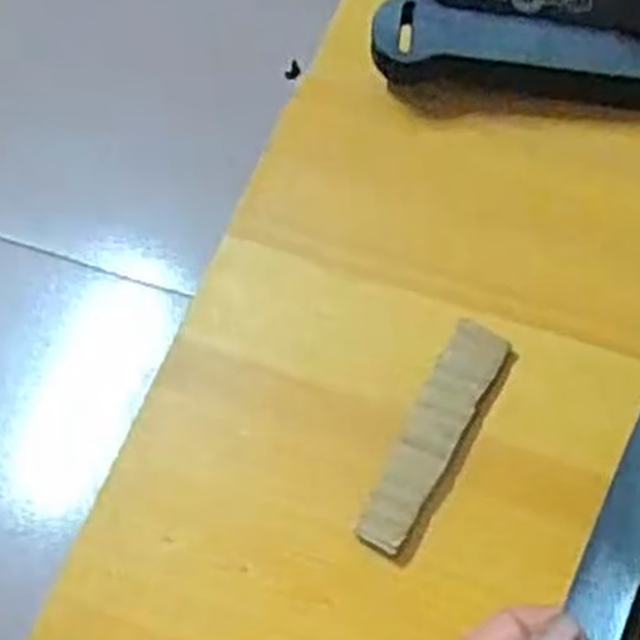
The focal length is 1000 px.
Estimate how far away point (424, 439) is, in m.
0.339
